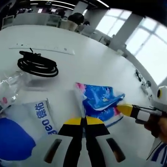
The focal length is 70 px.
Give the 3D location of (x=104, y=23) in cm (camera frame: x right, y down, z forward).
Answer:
(110.7, -312.3, 281.9)

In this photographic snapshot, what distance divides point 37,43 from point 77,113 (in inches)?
12.30

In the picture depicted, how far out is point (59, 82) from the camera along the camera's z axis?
0.17m

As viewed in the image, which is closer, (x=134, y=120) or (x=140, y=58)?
(x=134, y=120)

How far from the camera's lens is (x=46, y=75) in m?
0.13

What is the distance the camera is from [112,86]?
0.887ft

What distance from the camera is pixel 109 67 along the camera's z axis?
38.9 cm

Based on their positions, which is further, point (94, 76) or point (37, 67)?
point (94, 76)

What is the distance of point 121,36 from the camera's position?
210.9 cm

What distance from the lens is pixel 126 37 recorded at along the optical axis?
1942mm

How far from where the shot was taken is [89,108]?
4.80 inches

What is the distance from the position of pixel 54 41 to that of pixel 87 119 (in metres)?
0.37

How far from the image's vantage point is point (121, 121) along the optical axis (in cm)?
17.8

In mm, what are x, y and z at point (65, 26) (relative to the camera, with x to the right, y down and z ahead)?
(-567, -1835, 1805)

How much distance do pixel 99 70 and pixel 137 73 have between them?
30.51 inches

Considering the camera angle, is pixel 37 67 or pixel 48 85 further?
pixel 48 85

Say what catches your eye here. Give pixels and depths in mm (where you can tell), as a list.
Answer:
- coiled black cable [37,66]
- smooth white table [95,66]: 311 mm

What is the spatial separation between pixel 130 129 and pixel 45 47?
0.44 m
